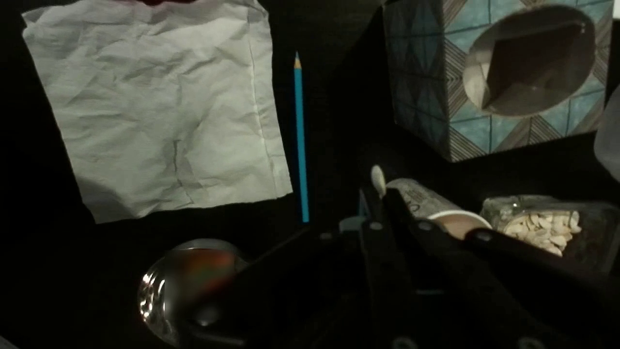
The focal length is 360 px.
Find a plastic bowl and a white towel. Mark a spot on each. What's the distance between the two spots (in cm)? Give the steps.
Plastic bowl: at (597, 228), depth ≈ 37.8 cm
White towel: at (154, 112), depth ≈ 33.3 cm
Offset in the image plane ≈ 46.6 cm
Depth offset = 37.8 − 33.3 = 4.5 cm
Total distance = √(offset in the image plane² + depth offset²) = √(46.6² + 4.5²) = 46.8 cm
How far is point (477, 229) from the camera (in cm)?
12.4
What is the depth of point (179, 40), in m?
0.31
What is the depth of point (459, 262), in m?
0.10
